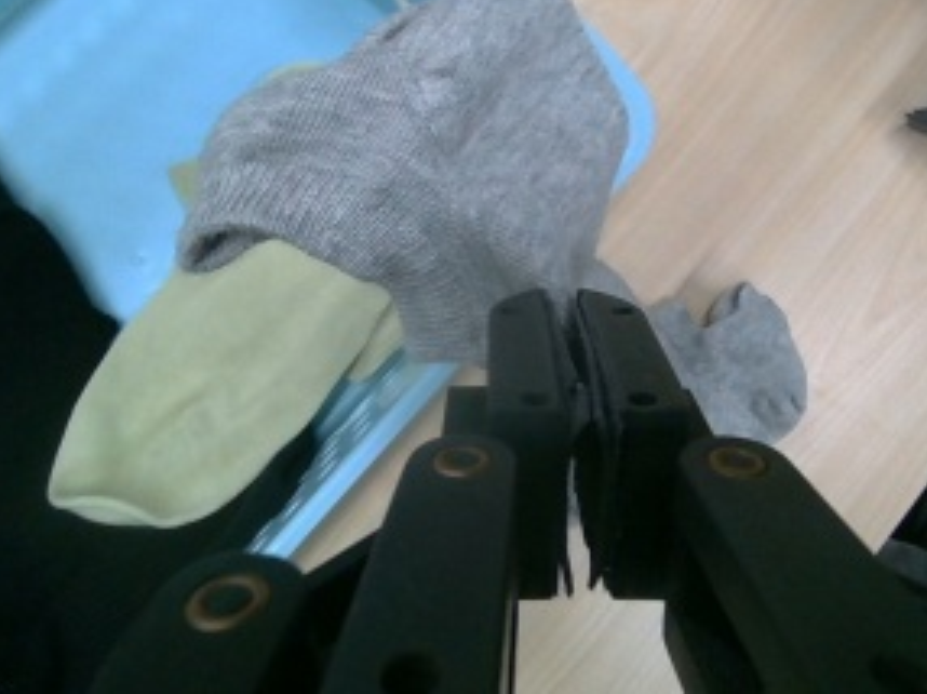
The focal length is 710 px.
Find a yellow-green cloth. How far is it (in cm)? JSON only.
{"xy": [231, 355], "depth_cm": 26.0}
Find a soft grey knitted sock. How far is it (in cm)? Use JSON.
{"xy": [737, 361], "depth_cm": 28.5}
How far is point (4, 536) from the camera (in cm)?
24.3
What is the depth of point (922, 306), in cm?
32.2
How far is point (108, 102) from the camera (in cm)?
26.2
